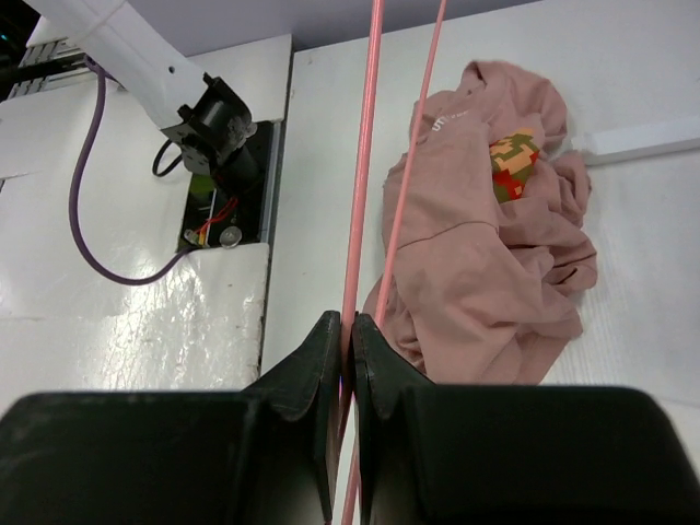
From the viewpoint of this photo, the spot at (59,181) is 68 centimetres away.
The depth of the spot at (88,34) is 36 centimetres.
From the lens, the spot at (53,217) is about 65 centimetres away.
